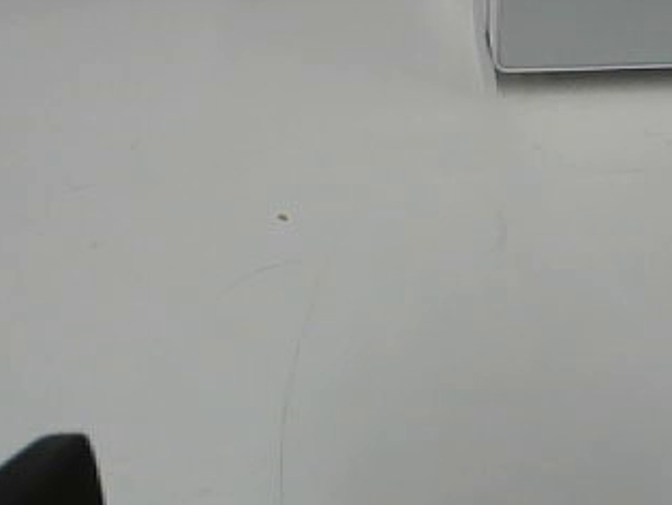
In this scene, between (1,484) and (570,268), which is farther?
(570,268)

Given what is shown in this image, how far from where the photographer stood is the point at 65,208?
509 millimetres

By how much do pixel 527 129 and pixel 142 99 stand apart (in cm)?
19.8

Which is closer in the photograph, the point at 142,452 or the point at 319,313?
the point at 142,452

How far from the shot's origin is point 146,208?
0.505 m

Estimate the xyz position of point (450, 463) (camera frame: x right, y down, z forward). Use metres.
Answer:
(0.044, 0.081, 0.401)

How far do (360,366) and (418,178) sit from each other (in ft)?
0.365

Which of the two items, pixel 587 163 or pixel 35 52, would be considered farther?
pixel 35 52

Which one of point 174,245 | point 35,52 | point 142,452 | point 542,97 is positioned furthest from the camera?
point 35,52

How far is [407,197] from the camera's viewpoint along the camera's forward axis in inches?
19.50

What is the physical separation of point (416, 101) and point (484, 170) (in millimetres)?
60

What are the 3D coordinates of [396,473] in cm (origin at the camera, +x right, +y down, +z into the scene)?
(2.3, 8.4, 40.0)

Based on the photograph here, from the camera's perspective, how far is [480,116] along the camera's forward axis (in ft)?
1.730

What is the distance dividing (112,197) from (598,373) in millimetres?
242

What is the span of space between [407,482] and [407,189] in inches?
6.08

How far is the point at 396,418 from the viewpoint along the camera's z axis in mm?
417

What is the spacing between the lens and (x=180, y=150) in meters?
0.529

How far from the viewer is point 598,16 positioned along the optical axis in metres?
0.496

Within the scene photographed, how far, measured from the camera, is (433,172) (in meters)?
0.504

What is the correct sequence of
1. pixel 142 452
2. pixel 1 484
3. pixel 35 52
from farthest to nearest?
1. pixel 35 52
2. pixel 142 452
3. pixel 1 484

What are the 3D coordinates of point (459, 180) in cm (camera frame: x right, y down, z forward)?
(5.9, -3.4, 50.0)

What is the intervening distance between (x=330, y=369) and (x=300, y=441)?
0.116 feet

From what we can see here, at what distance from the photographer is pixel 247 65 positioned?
56.8 cm
